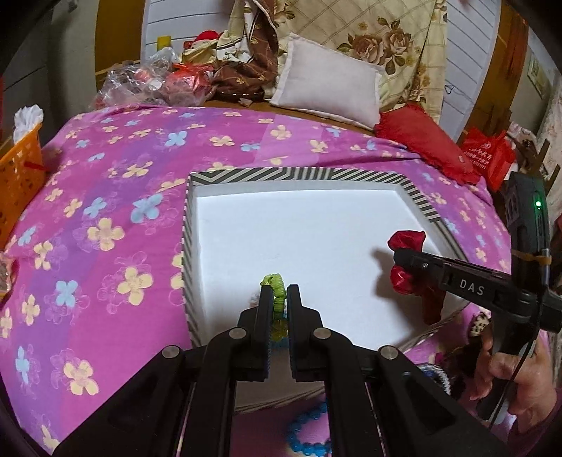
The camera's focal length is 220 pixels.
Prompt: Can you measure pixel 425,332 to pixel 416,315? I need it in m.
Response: 0.026m.

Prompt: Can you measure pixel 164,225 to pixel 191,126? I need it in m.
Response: 0.280m.

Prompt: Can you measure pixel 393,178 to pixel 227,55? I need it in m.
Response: 0.694m.

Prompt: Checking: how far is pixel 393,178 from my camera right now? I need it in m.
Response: 0.310m.

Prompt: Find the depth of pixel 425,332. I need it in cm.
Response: 16.6cm.

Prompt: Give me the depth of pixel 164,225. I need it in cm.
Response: 21.1cm.

